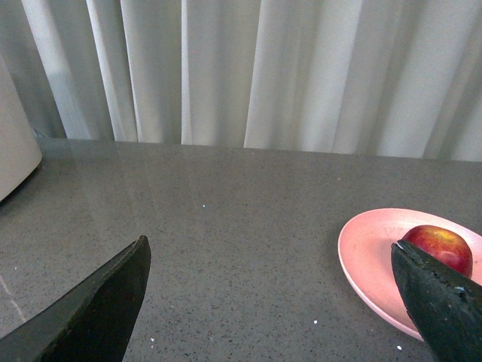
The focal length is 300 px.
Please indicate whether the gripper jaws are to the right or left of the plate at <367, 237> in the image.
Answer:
left
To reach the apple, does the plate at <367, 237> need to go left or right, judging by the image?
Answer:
right
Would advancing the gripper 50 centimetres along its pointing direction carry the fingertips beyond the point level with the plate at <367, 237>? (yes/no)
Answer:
yes
